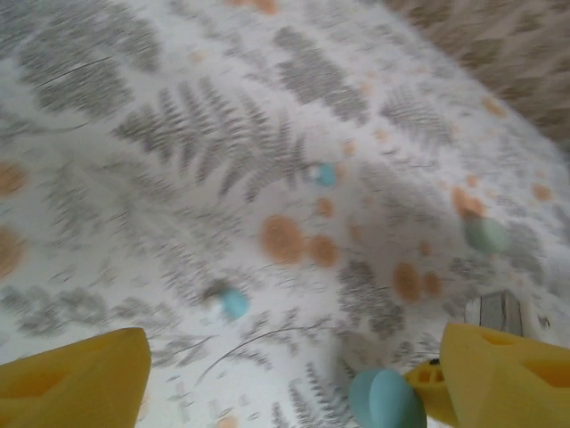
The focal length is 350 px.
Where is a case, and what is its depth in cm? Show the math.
Pixel: (387, 402)
Edge pixels: (349, 398), (419, 398)
Apparent size = 419 − 349 = 70 px
Physical size ≈ 4.8 cm
Distance = focal length × physical size ÷ apparent size = 350 × 4.8 ÷ 70 = 24.0 cm
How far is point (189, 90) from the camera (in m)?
0.262
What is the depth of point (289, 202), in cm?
28.5
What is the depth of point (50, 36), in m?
0.215
